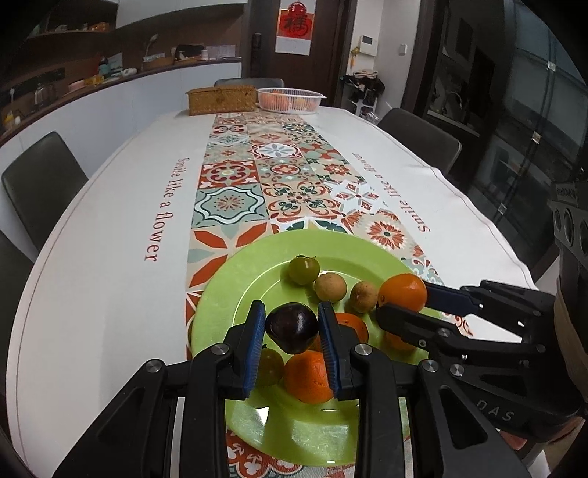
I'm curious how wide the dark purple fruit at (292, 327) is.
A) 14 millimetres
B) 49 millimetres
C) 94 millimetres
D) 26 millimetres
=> D)
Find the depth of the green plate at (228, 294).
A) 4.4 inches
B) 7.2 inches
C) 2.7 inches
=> B)
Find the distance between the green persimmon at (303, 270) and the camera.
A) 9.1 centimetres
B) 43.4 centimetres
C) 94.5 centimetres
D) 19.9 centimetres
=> D)
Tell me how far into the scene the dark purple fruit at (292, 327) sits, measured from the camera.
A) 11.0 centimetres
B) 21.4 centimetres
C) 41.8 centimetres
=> A)
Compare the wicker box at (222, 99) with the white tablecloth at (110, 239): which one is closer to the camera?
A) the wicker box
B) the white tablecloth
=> B)
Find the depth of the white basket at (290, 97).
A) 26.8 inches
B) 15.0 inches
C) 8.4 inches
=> A)
